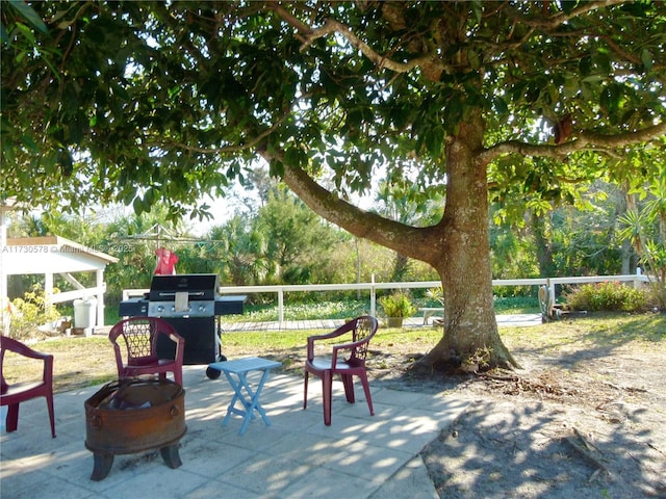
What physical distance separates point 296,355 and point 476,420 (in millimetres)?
3645

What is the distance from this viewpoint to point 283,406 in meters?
4.84

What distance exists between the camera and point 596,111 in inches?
264

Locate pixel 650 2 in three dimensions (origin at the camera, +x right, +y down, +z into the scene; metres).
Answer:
(2.87, -2.23, 4.65)

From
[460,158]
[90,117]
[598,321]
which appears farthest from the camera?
[598,321]

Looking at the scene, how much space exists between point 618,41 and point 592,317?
7.62 m

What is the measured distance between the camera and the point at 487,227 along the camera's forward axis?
19.9 feet

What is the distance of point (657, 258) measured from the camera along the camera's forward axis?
11.2m

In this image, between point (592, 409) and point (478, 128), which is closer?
point (592, 409)

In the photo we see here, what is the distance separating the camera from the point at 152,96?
521 centimetres

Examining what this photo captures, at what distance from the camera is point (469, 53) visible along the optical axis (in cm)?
445

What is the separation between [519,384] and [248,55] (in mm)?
4134

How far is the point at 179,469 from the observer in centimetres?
342

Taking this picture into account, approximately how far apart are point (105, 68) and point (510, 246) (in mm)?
20032

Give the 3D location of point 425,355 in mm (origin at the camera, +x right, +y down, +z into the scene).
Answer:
(1171, 1343, 6555)

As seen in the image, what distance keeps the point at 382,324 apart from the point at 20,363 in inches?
285

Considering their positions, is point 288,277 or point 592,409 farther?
point 288,277

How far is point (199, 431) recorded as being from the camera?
4188mm

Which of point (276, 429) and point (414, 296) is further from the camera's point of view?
point (414, 296)

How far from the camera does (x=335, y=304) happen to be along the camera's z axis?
1980cm

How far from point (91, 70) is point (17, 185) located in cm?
471

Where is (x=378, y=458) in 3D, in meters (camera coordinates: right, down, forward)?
(0.31, 1.43, 3.51)

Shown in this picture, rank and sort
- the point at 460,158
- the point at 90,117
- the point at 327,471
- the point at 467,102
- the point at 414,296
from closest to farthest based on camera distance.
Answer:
the point at 327,471
the point at 467,102
the point at 90,117
the point at 460,158
the point at 414,296
